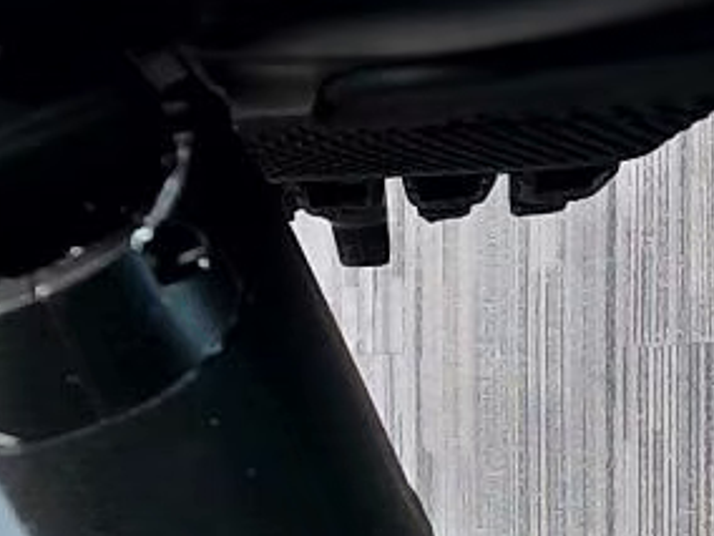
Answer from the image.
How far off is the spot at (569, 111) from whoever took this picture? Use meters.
About 0.073 m.
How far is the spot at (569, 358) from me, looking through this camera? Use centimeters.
About 75.8 cm.
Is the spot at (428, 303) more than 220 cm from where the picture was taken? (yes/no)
No.
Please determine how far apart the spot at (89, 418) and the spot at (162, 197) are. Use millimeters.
About 21 mm.
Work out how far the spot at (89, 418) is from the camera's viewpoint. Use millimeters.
About 69 mm.
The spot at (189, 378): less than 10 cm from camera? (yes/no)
Yes.
